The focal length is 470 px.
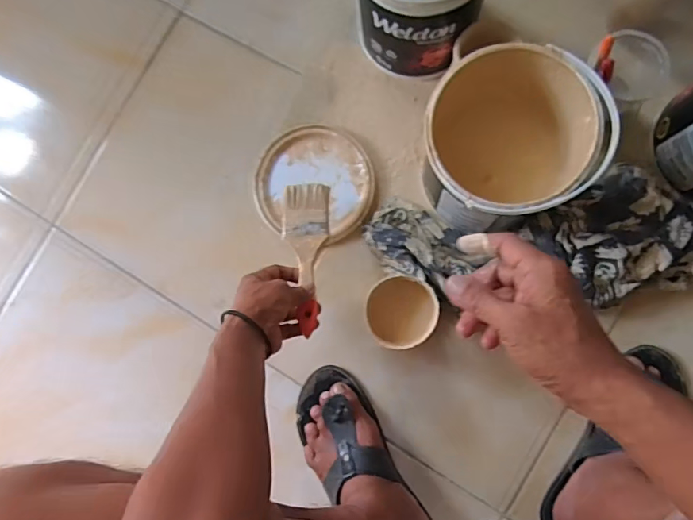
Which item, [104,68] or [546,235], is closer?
[546,235]

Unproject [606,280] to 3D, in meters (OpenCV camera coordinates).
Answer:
(0.325, 0.026, 0.593)

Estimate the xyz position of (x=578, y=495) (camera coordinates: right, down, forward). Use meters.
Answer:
(0.282, 0.287, 0.576)

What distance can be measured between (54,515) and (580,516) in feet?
1.81

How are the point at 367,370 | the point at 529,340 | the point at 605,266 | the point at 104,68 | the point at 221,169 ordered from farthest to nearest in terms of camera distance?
1. the point at 104,68
2. the point at 221,169
3. the point at 367,370
4. the point at 605,266
5. the point at 529,340

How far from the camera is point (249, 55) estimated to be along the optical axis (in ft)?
2.44

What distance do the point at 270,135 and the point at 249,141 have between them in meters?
0.04

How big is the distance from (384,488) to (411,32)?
568 millimetres

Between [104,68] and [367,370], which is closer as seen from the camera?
[367,370]

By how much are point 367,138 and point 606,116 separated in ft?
1.06

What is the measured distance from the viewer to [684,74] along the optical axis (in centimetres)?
70.6

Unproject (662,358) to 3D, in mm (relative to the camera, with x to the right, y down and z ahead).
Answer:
(411, 128, 616)

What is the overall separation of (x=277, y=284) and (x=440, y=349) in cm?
25.8

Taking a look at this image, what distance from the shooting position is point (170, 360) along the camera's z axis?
2.311ft

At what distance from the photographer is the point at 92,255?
745 mm

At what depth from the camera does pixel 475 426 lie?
65.9 centimetres

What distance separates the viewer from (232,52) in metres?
0.74

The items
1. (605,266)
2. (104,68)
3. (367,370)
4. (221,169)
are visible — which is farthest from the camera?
(104,68)

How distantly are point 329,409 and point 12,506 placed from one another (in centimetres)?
38.2

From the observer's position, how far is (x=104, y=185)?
2.514ft

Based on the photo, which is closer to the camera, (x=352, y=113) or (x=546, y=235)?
(x=546, y=235)

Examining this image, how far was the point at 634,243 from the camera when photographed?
59.6cm

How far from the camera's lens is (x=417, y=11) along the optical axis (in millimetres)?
555
